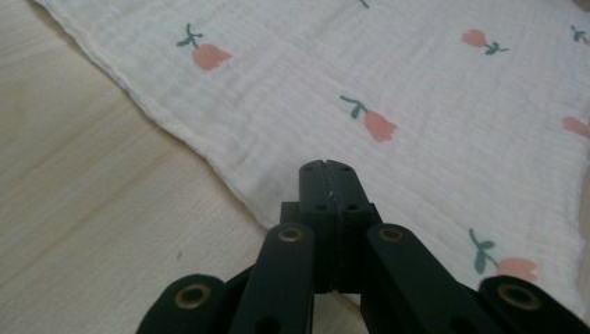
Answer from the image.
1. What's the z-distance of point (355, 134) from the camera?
12.4 centimeters
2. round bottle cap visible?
nope
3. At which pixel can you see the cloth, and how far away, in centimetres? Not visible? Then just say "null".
(390, 77), 15.6 centimeters
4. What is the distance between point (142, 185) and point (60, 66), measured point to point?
6.7 centimeters
